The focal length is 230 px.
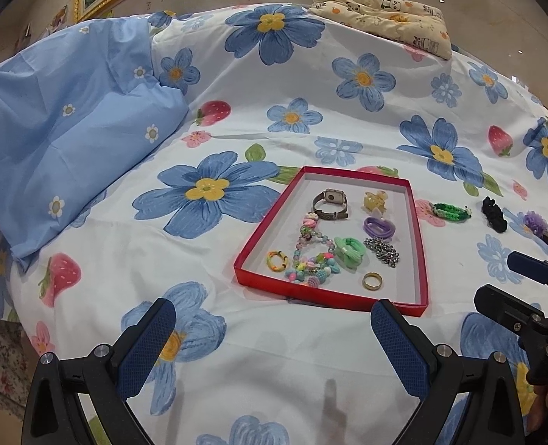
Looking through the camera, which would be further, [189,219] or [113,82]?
[113,82]

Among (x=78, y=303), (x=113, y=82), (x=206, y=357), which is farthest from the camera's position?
(x=113, y=82)

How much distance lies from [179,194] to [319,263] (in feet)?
0.932

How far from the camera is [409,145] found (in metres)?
0.522

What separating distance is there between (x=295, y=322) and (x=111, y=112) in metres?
0.665

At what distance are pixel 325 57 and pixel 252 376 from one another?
0.666 metres

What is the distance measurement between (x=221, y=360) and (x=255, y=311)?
5.0 cm

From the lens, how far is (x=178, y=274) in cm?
24.9

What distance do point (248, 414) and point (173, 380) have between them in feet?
0.217

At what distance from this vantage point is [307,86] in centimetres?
54.6

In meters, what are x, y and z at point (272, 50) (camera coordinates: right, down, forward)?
(-0.003, -0.465, 0.509)

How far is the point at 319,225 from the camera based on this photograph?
340mm

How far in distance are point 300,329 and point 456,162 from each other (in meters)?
0.627

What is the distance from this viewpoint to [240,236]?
316mm

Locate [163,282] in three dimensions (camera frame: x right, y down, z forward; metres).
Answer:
(-0.122, 0.066, 0.232)

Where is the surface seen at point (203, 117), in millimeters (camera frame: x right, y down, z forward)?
(-213, -320, 639)

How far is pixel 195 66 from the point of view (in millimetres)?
575

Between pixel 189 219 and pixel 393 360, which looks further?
pixel 189 219

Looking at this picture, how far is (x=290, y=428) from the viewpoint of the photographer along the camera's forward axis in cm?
11.3

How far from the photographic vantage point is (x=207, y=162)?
498 millimetres

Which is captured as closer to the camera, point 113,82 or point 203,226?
point 203,226

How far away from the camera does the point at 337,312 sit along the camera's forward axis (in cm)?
18.5

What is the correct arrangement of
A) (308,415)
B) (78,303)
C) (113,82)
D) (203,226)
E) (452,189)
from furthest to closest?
(113,82) → (452,189) → (203,226) → (78,303) → (308,415)
